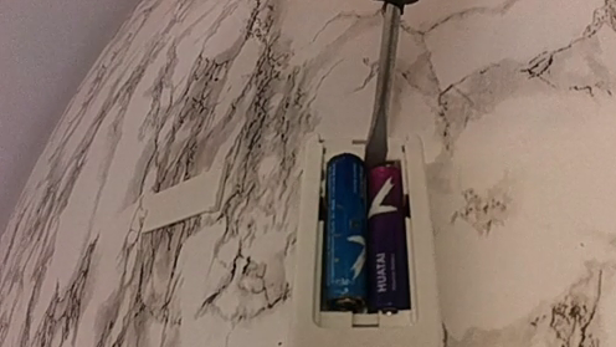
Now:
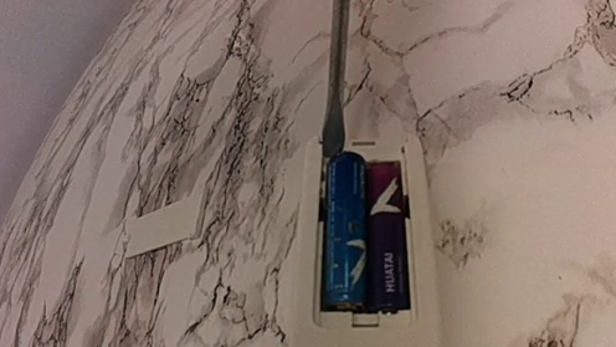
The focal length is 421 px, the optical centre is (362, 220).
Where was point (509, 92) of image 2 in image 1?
[530, 69]
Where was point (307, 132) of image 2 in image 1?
[329, 106]
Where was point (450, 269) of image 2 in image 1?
[473, 237]
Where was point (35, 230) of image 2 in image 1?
[48, 211]
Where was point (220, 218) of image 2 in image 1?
[240, 191]
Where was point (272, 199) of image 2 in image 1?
[294, 171]
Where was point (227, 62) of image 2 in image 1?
[247, 43]
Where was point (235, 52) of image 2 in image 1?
[254, 33]
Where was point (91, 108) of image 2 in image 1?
[106, 91]
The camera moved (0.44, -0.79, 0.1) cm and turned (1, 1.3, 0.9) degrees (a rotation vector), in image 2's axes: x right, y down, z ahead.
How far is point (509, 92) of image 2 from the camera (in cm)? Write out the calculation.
Match in image 1: (530, 69)
Lens distortion: too large to triangulate
Depth by eye ≈ 13.7 cm
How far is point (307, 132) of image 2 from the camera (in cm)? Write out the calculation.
Match in image 1: (329, 106)
Lens distortion: small
With the camera's turn undone = (329, 106) rotated by (-1, -1.3, -0.9) degrees = (318, 114)
Disparity in y = 114 - 132 = -18 px
Pixels from centre = 114 - 220 = -106 px
Depth = (focal length * move down - pixels from centre * move ahead) / disparity = (421 * (-0.79) - (-106) * 0.1) / (-18) = (-332.59 - (-10.6)) / (-18) = -321.99 / (-18) = 17.9 cm
